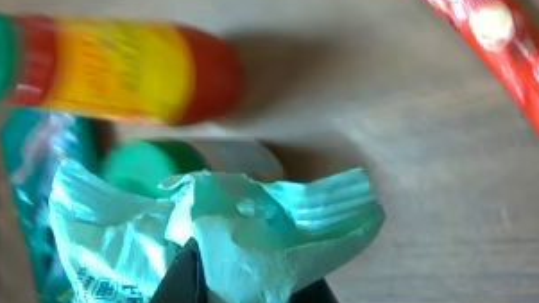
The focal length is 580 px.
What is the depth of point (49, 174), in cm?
45.1
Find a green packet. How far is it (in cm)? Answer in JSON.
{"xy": [45, 138], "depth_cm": 45.4}
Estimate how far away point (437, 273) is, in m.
0.264
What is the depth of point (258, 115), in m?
0.344
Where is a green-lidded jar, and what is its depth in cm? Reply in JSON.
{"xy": [144, 164], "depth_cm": 27.9}
